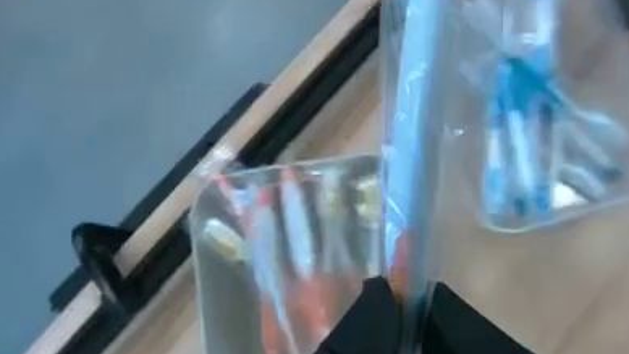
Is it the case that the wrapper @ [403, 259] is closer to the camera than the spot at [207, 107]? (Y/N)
Y
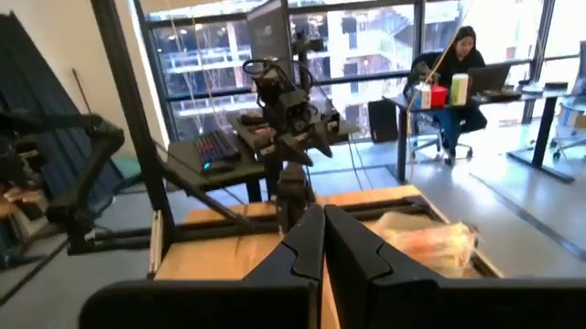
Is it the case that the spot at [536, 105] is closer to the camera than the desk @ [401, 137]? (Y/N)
N
